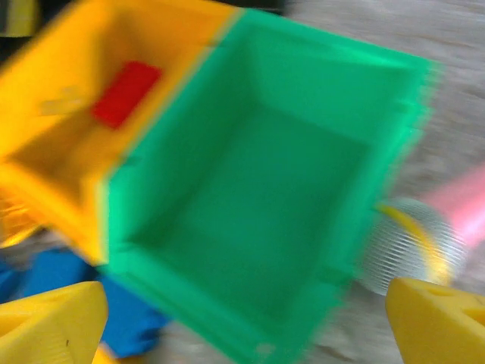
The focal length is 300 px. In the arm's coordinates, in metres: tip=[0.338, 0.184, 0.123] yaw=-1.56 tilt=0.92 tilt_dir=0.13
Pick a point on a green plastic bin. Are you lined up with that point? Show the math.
Green plastic bin: at (257, 197)
Where the gripper would land if it went straight down: (272, 312)
Gap right in the picture ≈ -0.006 m
Gap up in the picture ≈ 0.077 m
Picture right, in the arm's axes = (cos(yaw), sin(yaw)) = (cos(-1.56), sin(-1.56)) = (0.011, -1.000)
Picture up, in the arm's axes = (-sin(yaw), cos(yaw)) = (1.000, 0.011)
Move = gap right * picture right + gap up * picture up = -0.006 * (0.011, -1.000) + 0.077 * (1.000, 0.011) = (0.077, 0.007) m
Goal = tip + move = (0.338, 0.184) + (0.077, 0.007) = (0.415, 0.191) m
Length of the move = sqrt(0.077^2 + 0.007^2) = 0.077 m
Lined up (within 0.02 m)? 0.077 >= 0.02, so no
